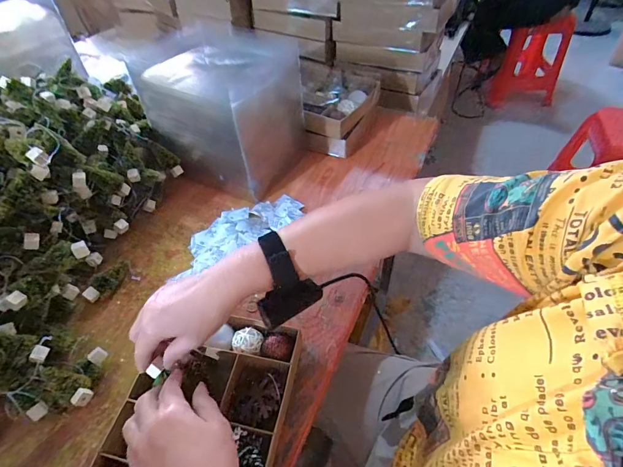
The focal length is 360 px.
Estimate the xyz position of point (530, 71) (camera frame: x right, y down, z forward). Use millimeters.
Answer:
(1283, -952, 2123)

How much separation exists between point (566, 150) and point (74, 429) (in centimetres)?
179.0

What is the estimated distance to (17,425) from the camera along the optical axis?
0.41m

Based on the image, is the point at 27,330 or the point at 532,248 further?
the point at 27,330

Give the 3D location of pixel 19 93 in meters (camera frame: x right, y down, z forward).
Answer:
(-0.427, -0.205, 0.528)

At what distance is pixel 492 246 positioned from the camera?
0.29 meters

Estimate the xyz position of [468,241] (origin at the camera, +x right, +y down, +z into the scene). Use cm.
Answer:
(13.3, 0.7, 30.7)

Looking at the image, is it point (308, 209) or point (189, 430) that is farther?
point (308, 209)

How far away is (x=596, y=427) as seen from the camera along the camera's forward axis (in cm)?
16.3

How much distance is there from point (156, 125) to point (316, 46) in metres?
0.42

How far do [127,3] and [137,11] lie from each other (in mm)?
43

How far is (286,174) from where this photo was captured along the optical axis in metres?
0.65

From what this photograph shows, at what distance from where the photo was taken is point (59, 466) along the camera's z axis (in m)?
0.38

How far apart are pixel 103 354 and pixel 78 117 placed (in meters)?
0.39

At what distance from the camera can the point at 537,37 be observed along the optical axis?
6.427 feet

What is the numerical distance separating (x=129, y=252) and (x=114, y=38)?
1.08 metres

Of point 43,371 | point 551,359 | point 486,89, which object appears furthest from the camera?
point 486,89

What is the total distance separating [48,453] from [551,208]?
53.6 centimetres

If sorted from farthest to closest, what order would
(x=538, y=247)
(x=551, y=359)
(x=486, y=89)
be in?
1. (x=486, y=89)
2. (x=538, y=247)
3. (x=551, y=359)

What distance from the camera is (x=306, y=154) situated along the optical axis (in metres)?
0.69

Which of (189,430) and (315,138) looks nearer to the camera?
(189,430)

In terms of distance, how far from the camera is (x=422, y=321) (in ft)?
4.06

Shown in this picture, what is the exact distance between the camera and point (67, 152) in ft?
1.60
